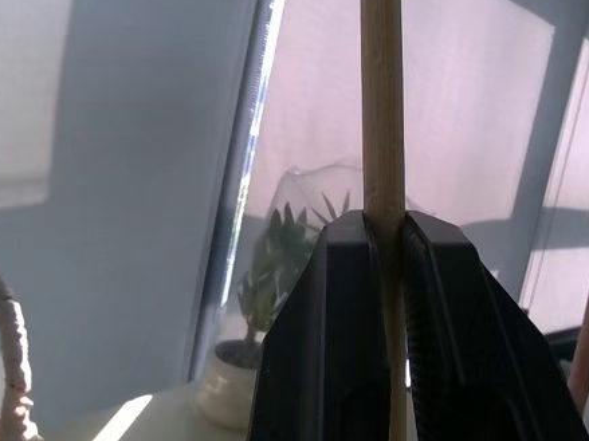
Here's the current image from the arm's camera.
<question>Depth estimate for the spot at <212, 371>, please. [centimetres]</question>
<answer>64.9 cm</answer>
<question>I'd like to know the distance between the spot at <377, 272> and the spot at <212, 371>. [centimetres]</question>
<answer>60.8 cm</answer>
<question>which is deeper the spot at <377, 272> or the spot at <234, 133></question>
<answer>The spot at <234, 133></answer>
<question>Which sits in front relative to the camera, the spot at <39, 109> or the spot at <392, 219>?</question>
<answer>The spot at <392, 219></answer>
<question>How much distance separates the camera from the spot at <46, 160>, in centimetres?</question>
<answer>70.9 cm</answer>
<question>Now find how far the spot at <392, 219> is from the spot at <234, 133>. [centimetres]</question>
<answer>81.0 cm</answer>
<question>Depth estimate for the spot at <395, 137>, please. [centimetres]</question>
<answer>9.5 cm</answer>
